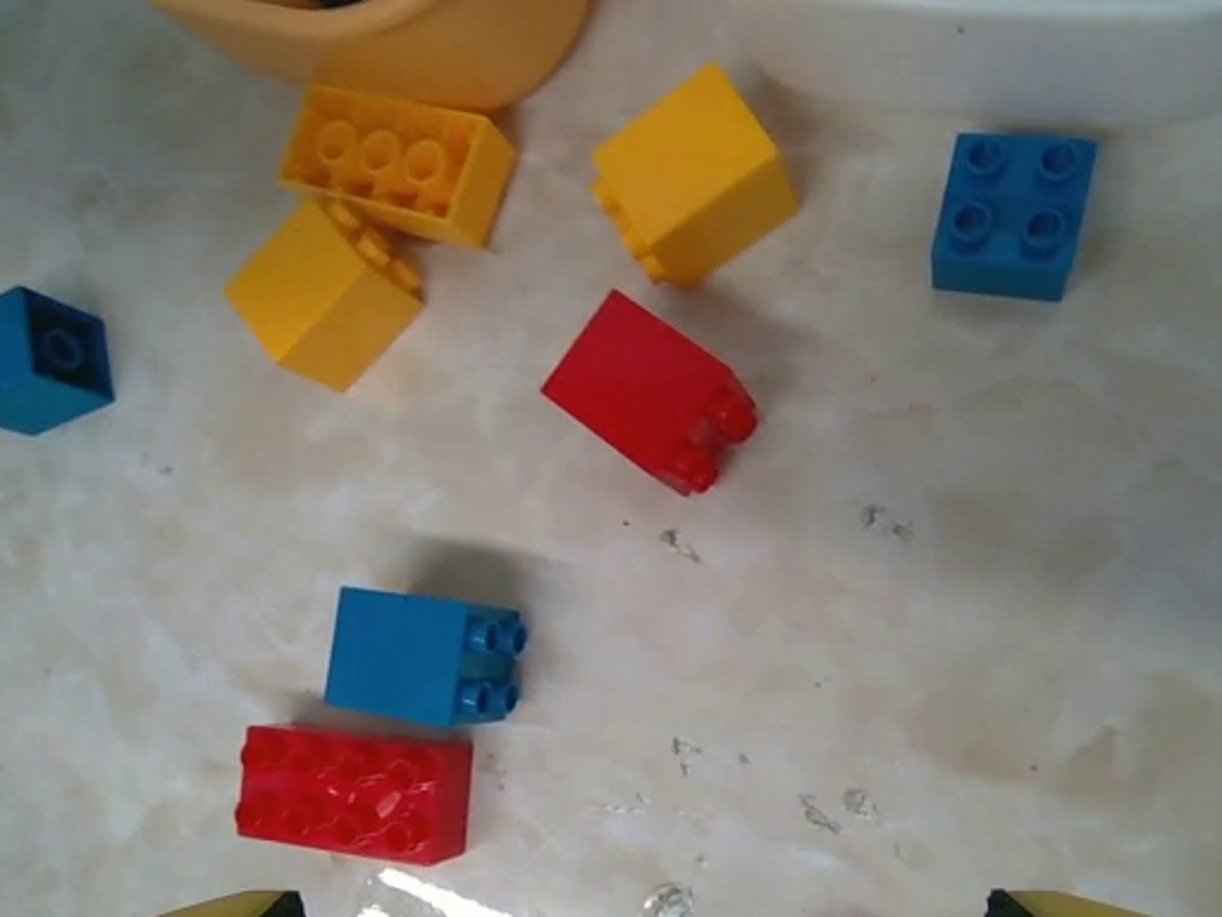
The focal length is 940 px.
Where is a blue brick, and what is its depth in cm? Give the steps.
Position in the image: (1015, 192)
Endpoints: (943, 201), (1081, 226)
Apparent size = √((1081 − 943)² + (226 − 201)²) = 140 px
Real size ≈ 3.1 cm
Distance = focal length × real size ÷ apparent size = 940 × 3.1 ÷ 140 = 20.8 cm
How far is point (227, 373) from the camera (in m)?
0.306
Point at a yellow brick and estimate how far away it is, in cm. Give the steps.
Position in the image: (325, 297)
Endpoints: (271, 351), (380, 238)
Apparent size = √((380 − 271)² + (351 − 238)²) = 157 px
Real size ≈ 4.4 cm
Distance = focal length × real size ÷ apparent size = 940 × 4.4 ÷ 157 = 26.3 cm
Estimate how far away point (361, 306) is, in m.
0.266
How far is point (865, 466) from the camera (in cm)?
24.0
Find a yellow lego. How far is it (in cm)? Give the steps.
Position in the image: (693, 189)
Endpoints: (622, 231), (762, 132)
Apparent size = √((762 − 622)² + (231 − 132)²) = 171 px
Real size ≈ 4.1 cm
Distance = focal length × real size ÷ apparent size = 940 × 4.1 ÷ 171 = 22.5 cm
